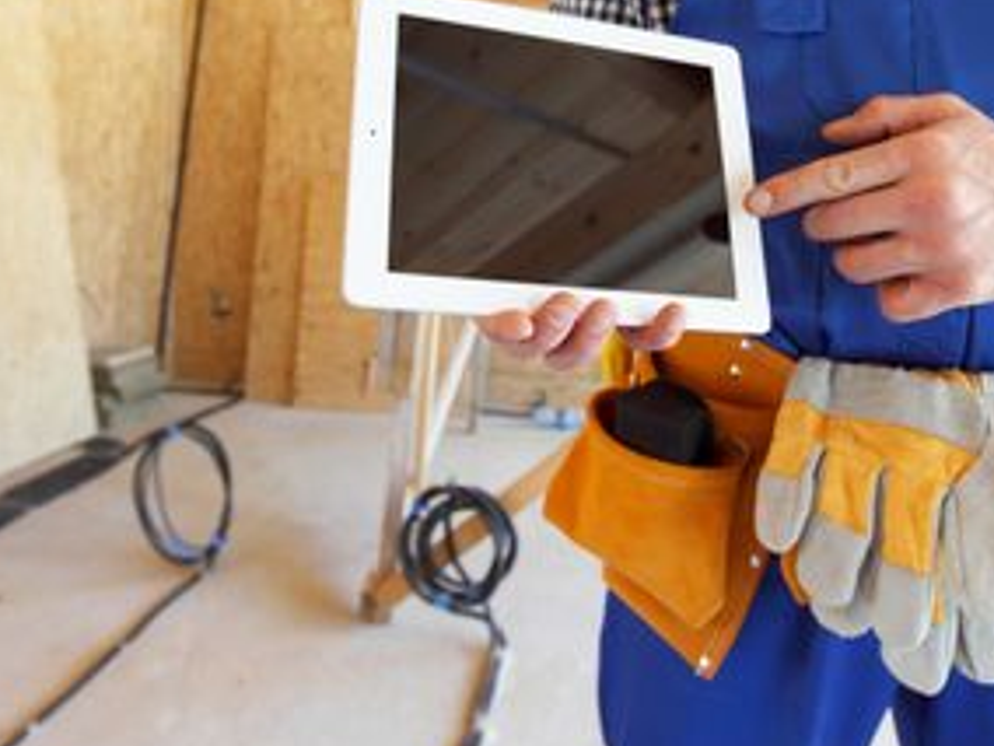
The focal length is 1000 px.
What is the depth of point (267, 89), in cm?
372.4
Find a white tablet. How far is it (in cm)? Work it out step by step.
Position in the image: (547, 166)
Endpoints: (351, 117), (757, 222)
Apparent span = √((757 − 351)² + (222 − 117)²) = 419 px
True span ≈ 27.4 cm
Depth = focal length × true span ÷ apparent span = 1000 × 27.4 ÷ 419 = 65.4 cm
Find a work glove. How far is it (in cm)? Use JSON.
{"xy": [918, 516], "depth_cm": 63.3}
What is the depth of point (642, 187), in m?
0.667
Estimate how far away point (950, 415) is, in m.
0.632
